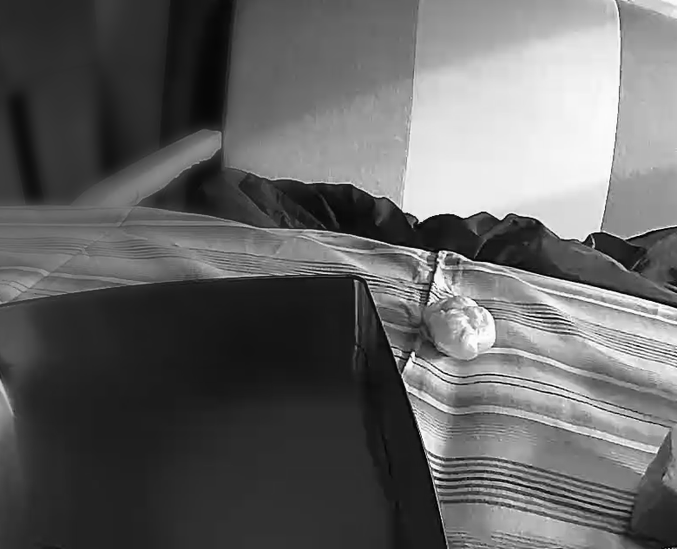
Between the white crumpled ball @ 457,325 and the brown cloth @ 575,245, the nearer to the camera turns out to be the white crumpled ball.
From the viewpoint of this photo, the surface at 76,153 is 125 centimeters away.
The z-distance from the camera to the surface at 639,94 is 84 centimeters.
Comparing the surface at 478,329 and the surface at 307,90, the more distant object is the surface at 307,90.
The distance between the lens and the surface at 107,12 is 127 centimeters.
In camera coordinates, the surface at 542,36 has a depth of 87 centimeters.
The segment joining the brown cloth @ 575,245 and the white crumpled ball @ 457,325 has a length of 22 centimeters.
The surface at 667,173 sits 85 centimeters from the camera.
